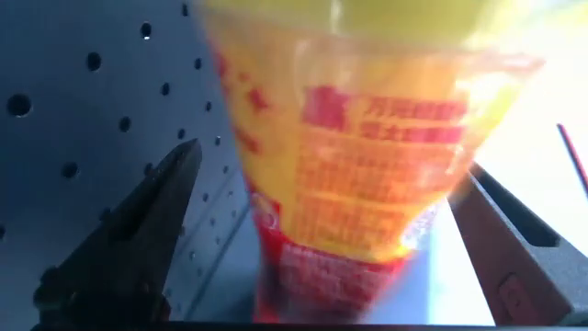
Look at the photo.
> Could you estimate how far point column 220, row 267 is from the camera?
~21cm.
